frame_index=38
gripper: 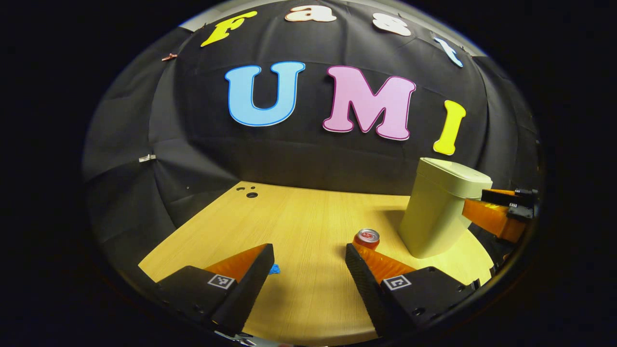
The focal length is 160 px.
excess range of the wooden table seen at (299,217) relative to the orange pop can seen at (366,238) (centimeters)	23.0
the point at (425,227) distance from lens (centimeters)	30.5
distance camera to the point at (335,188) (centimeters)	70.7
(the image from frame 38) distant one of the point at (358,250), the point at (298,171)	point at (298,171)
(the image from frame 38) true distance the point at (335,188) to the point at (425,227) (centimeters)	45.4
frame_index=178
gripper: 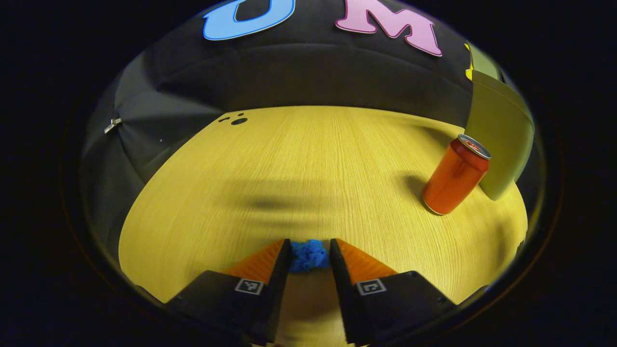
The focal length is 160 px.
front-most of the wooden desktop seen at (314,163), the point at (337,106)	wooden desktop seen at (314,163)
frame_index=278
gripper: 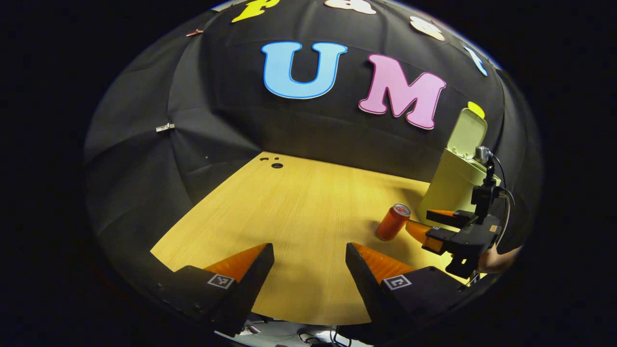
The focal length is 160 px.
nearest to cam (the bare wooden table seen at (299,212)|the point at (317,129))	bare wooden table seen at (299,212)
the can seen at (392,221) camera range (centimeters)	33.6
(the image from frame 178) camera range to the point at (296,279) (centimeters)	11.4
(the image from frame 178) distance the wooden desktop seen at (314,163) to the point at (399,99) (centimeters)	43.8
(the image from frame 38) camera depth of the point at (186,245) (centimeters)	31.1
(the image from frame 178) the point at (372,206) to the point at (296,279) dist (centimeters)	13.0
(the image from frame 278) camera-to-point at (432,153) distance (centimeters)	55.7
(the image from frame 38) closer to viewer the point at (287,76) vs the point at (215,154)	point at (287,76)
